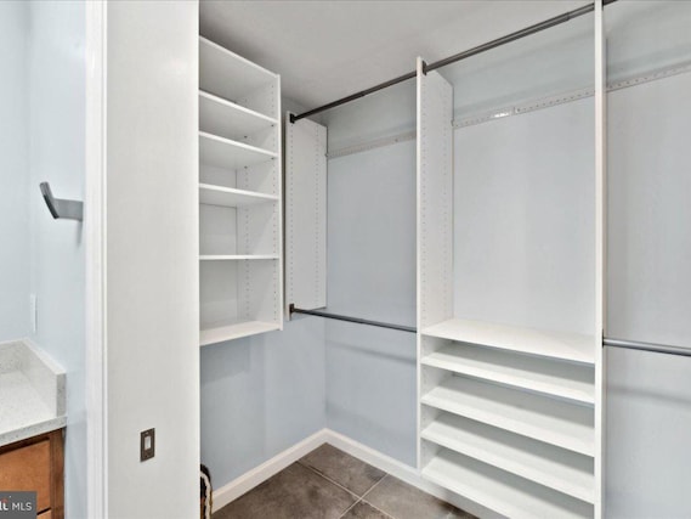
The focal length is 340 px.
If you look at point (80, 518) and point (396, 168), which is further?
point (396, 168)

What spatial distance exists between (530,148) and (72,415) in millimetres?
2121

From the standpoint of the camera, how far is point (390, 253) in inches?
85.7

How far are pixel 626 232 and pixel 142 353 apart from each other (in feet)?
6.01

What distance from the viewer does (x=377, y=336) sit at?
2269mm

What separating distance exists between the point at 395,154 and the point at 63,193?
1.68 metres

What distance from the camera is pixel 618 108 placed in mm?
1425

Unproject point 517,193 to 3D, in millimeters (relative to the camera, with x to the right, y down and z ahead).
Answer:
(852, -324, 1684)

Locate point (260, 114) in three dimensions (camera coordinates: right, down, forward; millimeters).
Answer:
(-416, -706, 1648)

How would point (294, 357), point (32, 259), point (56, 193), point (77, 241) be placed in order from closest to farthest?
1. point (77, 241)
2. point (56, 193)
3. point (32, 259)
4. point (294, 357)

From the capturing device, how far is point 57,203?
0.89 m

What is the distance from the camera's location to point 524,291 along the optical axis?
1.67m

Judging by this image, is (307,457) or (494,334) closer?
(494,334)

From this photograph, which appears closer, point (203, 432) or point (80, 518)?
point (80, 518)

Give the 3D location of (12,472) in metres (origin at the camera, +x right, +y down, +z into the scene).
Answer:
(-1.02, 0.65, 1.03)

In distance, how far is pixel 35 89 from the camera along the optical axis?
1.37 meters

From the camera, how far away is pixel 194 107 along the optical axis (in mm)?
1064

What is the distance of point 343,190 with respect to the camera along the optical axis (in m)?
2.39

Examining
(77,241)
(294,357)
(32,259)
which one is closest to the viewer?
(77,241)

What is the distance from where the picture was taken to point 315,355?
247 cm

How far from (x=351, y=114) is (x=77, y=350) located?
2.03m

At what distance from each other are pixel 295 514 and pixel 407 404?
0.86m

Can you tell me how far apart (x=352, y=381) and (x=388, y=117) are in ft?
5.90
